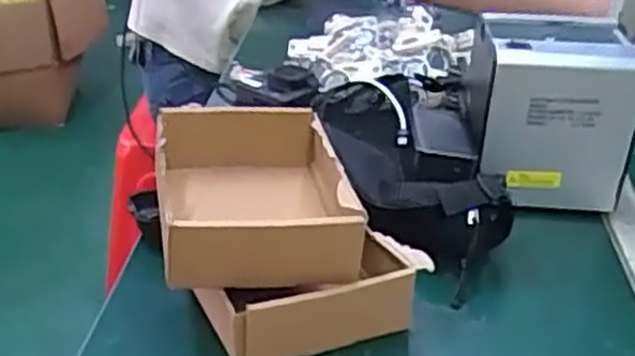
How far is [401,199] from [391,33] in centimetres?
47.3

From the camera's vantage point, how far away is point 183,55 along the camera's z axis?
50.03 inches

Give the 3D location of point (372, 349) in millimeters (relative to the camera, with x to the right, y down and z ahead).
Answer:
(38, 120, 561)

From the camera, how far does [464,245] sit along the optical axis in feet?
2.070

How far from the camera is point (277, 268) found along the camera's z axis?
1.732 ft

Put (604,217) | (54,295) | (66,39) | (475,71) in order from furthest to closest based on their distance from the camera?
(66,39) > (54,295) > (475,71) > (604,217)

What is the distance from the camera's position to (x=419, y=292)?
622 millimetres

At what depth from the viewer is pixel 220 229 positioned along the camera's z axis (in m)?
0.499

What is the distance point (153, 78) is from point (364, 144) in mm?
719

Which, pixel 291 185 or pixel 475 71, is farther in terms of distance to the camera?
pixel 475 71

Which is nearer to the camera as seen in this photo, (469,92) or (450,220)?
(450,220)

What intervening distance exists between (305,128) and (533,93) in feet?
0.669

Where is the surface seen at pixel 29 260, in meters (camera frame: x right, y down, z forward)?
(-0.779, 0.223, 2.093)

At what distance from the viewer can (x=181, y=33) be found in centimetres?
124.0

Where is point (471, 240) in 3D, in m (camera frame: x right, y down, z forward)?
(0.119, 0.048, 0.628)

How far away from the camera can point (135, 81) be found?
1444mm

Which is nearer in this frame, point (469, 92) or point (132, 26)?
point (469, 92)

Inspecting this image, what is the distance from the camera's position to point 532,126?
27.71 inches

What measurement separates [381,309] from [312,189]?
0.443 ft

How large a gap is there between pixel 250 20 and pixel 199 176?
0.622 metres

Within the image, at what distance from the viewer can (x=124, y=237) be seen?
4.594 ft

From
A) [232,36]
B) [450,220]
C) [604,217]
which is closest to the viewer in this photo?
[450,220]

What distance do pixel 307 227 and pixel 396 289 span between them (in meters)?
0.087
